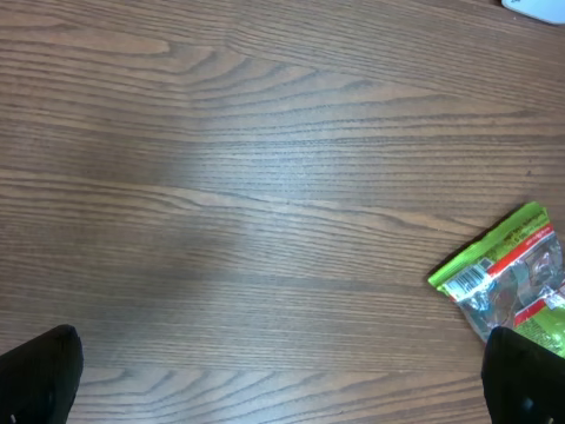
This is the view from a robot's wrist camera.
Point (477, 197) to point (334, 68), how far (m)?
roughly 0.196 m

Point (112, 40) and point (478, 24): which of them is farther from the lens?
Point (478, 24) is further.

From the camera's point of view, is point (79, 332) or point (477, 197) farther away?
Point (477, 197), I'd say.

Say which is more distant from the camera: point (383, 33) or point (68, 383).
Point (383, 33) is deeper.

Straight-line distance, point (112, 40) to point (79, 332) (m)?
Just about 0.248 m.

Work out how far point (383, 33) is from point (478, 24). I need it in m.
My estimate is 0.105 m.

Can you tell how far point (334, 68) is from the camera (m)?
Roughly 0.355 m from the viewpoint.

